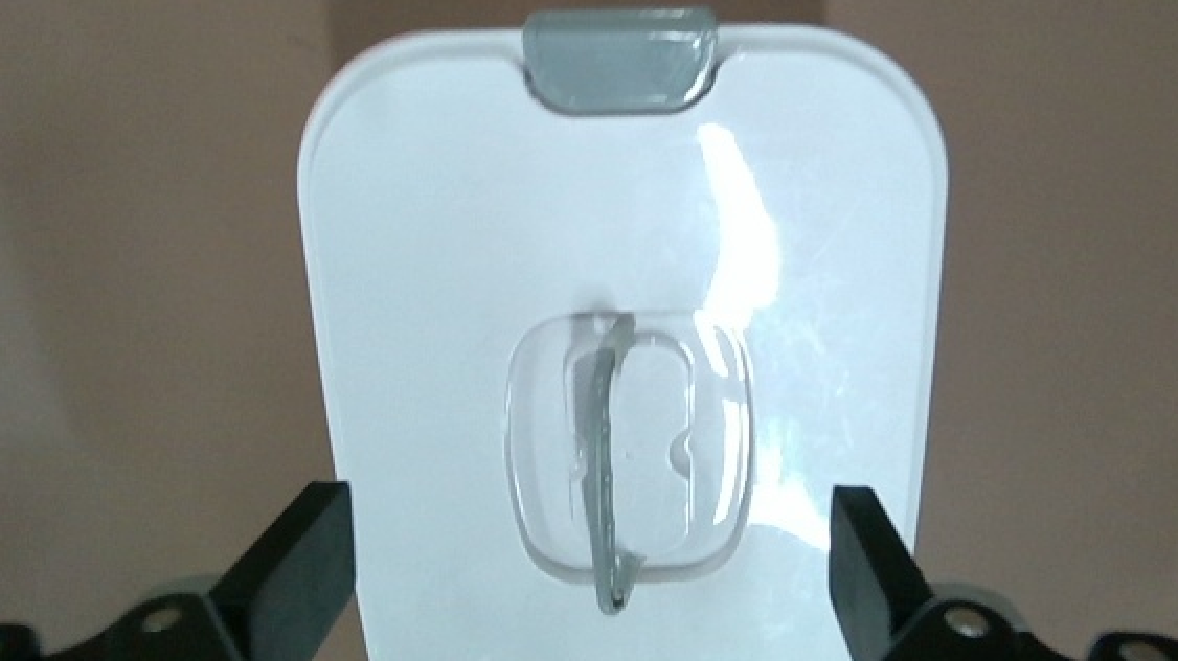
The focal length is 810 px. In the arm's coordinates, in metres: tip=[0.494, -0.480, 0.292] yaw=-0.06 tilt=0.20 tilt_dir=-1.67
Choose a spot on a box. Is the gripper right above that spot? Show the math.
Box: pixel (628, 342)
Going straight down, the gripper lands at: (617, 282)
Error right in the image ≈ 0.004 m
Error up in the image ≈ -0.024 m
Image right, in the arm's axes = (cos(yaw), sin(yaw)) = (cos(-0.06), sin(-0.06)) = (0.998, -0.060)
Image up, in the arm's axes = (-sin(yaw), cos(yaw)) = (0.060, 0.998)
Move = error right * image right + error up * image up = 0.004 * (0.998, -0.060) + (-0.024) * (0.060, 0.998) = (0.003, -0.024) m
Goal = tip + move = (0.494, -0.480) + (0.003, -0.024) = (0.497, -0.504) m
Length of the move = sqrt(0.003^2 + (-0.024)^2) = 0.024 m
Lined up (within 0.02 m)? 0.024 >= 0.02, so no
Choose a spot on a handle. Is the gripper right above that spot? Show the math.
Handle: pixel (601, 454)
Going straight down, the gripper lands at: (617, 282)
Error right in the image ≈ -0.007 m
Error up in the image ≈ -0.067 m
Image right, in the arm's axes = (cos(yaw), sin(yaw)) = (cos(-0.06), sin(-0.06)) = (0.998, -0.060)
Image up, in the arm's axes = (-sin(yaw), cos(yaw)) = (0.060, 0.998)
Move = error right * image right + error up * image up = -0.007 * (0.998, -0.060) + (-0.067) * (0.060, 0.998) = (-0.011, -0.066) m
Goal = tip + move = (0.494, -0.480) + (-0.011, -0.066) = (0.483, -0.546) m
Length of the move = sqrt((-0.011)^2 + (-0.066)^2) = 0.067 m
Lined up (within 0.02 m)? 0.067 >= 0.02, so no
